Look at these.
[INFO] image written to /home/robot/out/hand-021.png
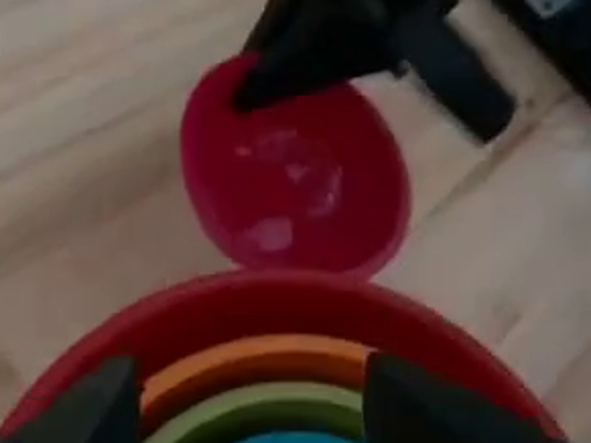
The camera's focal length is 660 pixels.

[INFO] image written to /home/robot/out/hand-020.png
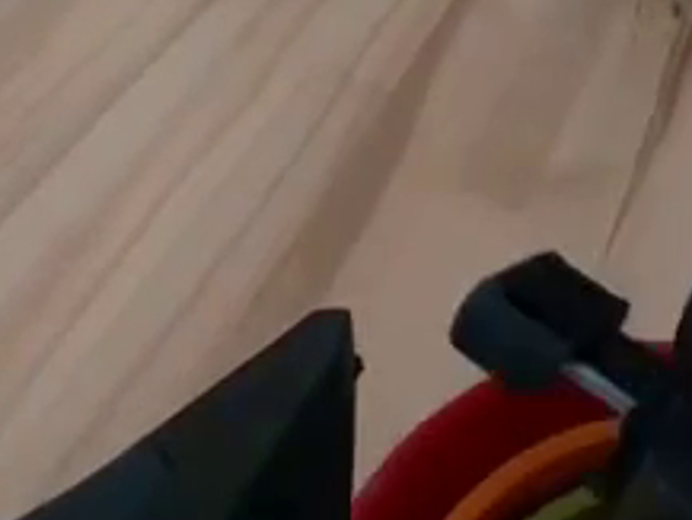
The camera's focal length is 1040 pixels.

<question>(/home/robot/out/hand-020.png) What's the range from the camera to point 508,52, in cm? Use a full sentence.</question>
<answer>The z-distance from the camera to point 508,52 is 59.3 cm.</answer>
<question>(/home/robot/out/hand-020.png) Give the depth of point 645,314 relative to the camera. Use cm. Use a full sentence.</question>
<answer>Point 645,314 has a depth from the camera of 49.8 cm.</answer>
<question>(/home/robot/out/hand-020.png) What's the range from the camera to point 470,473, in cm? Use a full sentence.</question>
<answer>Relative to the camera, point 470,473 sits at a depth of 33.7 cm.</answer>
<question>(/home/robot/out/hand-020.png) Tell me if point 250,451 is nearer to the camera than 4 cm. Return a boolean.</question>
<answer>false</answer>
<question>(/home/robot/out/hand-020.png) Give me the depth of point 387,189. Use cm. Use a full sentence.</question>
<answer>The camera depth at point 387,189 is 52.4 cm.</answer>
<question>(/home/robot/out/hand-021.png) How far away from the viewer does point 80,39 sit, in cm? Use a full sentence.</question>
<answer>The estimated depth of point 80,39 from the camera is 40.1 cm.</answer>
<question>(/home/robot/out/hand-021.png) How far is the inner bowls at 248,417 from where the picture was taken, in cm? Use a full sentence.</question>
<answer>The inner bowls at 248,417 lie at roughly 25.4 cm from the camera.</answer>
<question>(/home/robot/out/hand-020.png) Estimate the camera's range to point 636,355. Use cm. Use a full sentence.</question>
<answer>The distance from the camera to point 636,355 is 28.3 cm.</answer>
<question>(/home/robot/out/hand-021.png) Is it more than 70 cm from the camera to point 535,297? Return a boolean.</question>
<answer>false</answer>
